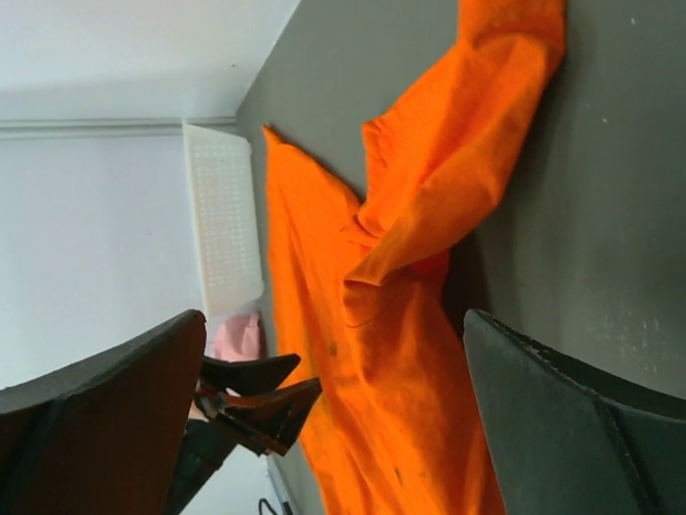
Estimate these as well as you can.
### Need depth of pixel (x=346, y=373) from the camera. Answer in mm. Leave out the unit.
400

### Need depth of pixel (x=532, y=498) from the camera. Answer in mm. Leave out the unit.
97

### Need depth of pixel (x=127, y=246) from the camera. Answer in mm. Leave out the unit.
893

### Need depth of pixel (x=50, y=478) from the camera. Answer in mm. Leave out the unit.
70

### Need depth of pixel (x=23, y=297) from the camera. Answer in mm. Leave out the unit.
837

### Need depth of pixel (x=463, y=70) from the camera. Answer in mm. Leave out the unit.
174

